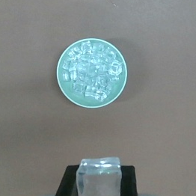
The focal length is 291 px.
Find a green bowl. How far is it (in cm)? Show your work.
Pixel: (61, 75)
Edges: (56, 73), (127, 73)
Size in pixels = 127 − 56 = 71 px
Real size ≈ 13.7 cm
Distance = focal length × real size ÷ size in pixels = 291 × 13.7 ÷ 71 = 56.2 cm
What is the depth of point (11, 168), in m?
0.63
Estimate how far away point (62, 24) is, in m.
0.59
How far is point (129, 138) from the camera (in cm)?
62.9
